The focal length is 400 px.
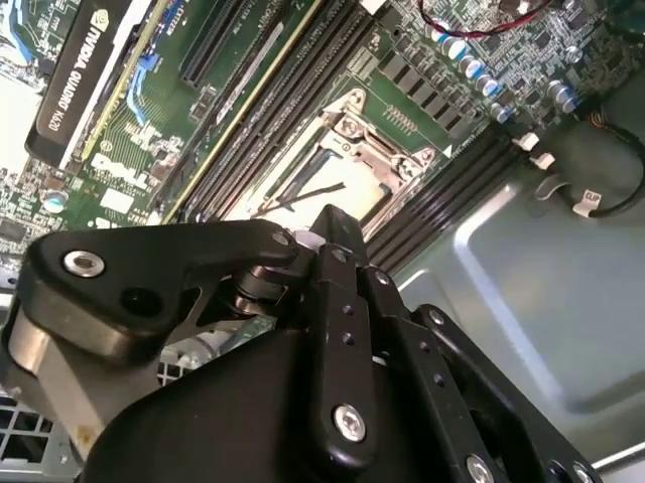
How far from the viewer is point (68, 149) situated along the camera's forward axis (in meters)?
0.11

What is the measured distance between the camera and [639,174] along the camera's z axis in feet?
0.63

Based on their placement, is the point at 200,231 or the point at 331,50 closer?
the point at 200,231

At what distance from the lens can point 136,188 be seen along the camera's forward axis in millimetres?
203

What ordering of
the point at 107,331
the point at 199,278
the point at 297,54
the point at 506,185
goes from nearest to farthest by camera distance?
the point at 107,331 < the point at 199,278 < the point at 297,54 < the point at 506,185

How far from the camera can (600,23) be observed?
18.9 centimetres

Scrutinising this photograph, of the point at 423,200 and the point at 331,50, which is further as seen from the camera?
the point at 423,200

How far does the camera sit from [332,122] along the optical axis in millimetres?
196

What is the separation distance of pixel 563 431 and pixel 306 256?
0.15 meters

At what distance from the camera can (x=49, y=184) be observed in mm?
189

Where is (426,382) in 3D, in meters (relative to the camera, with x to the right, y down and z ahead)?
(0.020, 0.027, 0.077)

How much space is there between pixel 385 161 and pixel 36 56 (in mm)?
160

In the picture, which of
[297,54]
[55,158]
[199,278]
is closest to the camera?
[199,278]

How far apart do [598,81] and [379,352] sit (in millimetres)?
209

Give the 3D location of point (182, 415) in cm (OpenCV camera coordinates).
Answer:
(-2.0, 2.6, 5.8)

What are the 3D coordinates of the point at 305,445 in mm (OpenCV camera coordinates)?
(-2, 31, 59)

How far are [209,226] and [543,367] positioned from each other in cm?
18.3

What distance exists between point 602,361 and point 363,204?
13.8cm

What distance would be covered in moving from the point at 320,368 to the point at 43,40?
0.553 feet

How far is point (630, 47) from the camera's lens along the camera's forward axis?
0.20 m

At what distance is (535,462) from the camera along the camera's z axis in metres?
0.08

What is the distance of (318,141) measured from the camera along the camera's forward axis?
0.20 metres

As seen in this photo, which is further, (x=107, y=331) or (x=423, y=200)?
(x=423, y=200)
